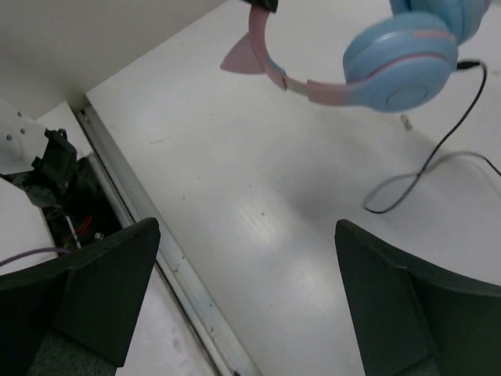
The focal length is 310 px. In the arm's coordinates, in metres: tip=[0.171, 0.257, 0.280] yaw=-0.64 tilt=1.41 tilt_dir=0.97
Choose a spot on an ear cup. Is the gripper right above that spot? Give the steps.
Ear cup: at (462, 15)
Where the gripper would land: (305, 310)
Offset right in the picture ≈ 0.159 m
Offset up in the picture ≈ 0.175 m
Picture right, in the arm's axes = (cos(yaw), sin(yaw)) = (cos(-0.64), sin(-0.64)) = (0.802, -0.597)
Picture up, in the arm's axes = (-sin(yaw), cos(yaw)) = (0.597, 0.802)
Move = offset right × picture right + offset up × picture up = 0.159 × (0.802, -0.597) + 0.175 × (0.597, 0.802) = (0.232, 0.045) m
Goal = tip + move = (0.171, 0.257) + (0.232, 0.045) = (0.403, 0.302) m
Distance to move = √(0.232² + 0.045²) = 0.236 m
Lined up (within 0.02 m)? 0.236 ≥ 0.02, so no
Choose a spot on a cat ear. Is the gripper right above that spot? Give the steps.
Cat ear: at (240, 60)
Where the gripper would land: (305, 310)
Offset right in the picture ≈ -0.029 m
Offset up in the picture ≈ 0.214 m
Picture right, in the arm's axes = (cos(yaw), sin(yaw)) = (cos(-0.64), sin(-0.64)) = (0.802, -0.597)
Picture up, in the arm's axes = (-sin(yaw), cos(yaw)) = (0.597, 0.802)
Move = offset right × picture right + offset up × picture up = -0.029 × (0.802, -0.597) + 0.214 × (0.597, 0.802) = (0.104, 0.189) m
Goal = tip + move = (0.171, 0.257) + (0.104, 0.189) = (0.275, 0.446) m
Distance to move = √(0.104² + 0.189²) = 0.216 m
Lined up (within 0.02 m)? 0.216 ≥ 0.02, so no
